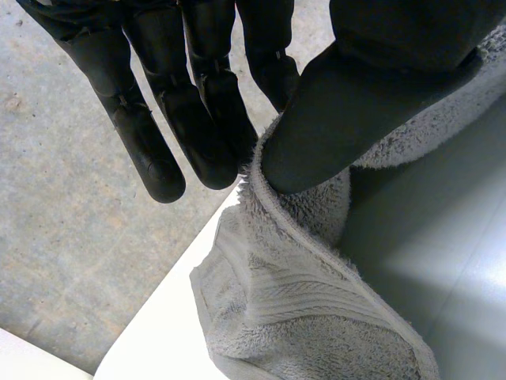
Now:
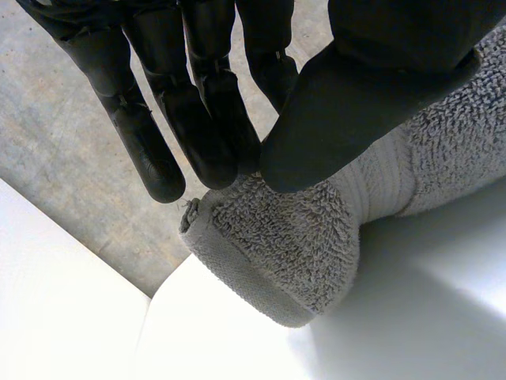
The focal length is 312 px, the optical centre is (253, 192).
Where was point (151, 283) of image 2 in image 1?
[92, 357]
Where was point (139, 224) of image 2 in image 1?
[73, 295]
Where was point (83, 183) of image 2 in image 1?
[3, 262]
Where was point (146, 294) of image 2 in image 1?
[87, 372]
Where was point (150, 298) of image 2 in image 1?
[92, 375]
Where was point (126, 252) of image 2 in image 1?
[60, 329]
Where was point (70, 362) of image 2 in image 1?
out of view
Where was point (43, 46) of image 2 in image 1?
out of view
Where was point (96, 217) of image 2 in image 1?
[21, 296]
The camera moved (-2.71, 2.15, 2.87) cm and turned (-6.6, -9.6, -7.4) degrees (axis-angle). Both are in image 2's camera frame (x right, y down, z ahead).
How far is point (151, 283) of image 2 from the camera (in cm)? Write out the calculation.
In image 1: (92, 357)
Lens distortion: small
Corrected for the turn = (92, 357) rotated by (6.6, 9.6, 7.4) degrees = (144, 288)
Parallax in x = 144 − 151 = -7 px, too small to triangulate
Estimated depth ≈ 64.4 cm
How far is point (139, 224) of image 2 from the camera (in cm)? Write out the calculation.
In image 1: (73, 295)
Lens distortion: small
Corrected for the turn = (73, 295) rotated by (6.6, 9.6, 7.4) degrees = (132, 232)
Parallax in y = 232 − 224 = 8 px, too small to triangulate
Estimated depth ≈ 62.1 cm
